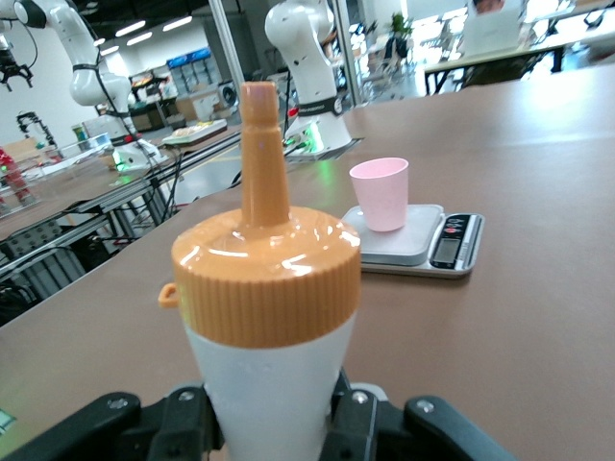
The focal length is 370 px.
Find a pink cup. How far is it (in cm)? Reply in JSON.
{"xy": [381, 178], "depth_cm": 45.7}
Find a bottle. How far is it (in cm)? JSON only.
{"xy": [267, 271], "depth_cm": 8.1}
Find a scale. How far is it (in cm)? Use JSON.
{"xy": [436, 244], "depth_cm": 47.7}
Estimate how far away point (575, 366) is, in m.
0.305
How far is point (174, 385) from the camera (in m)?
0.392
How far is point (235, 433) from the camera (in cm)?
10.8
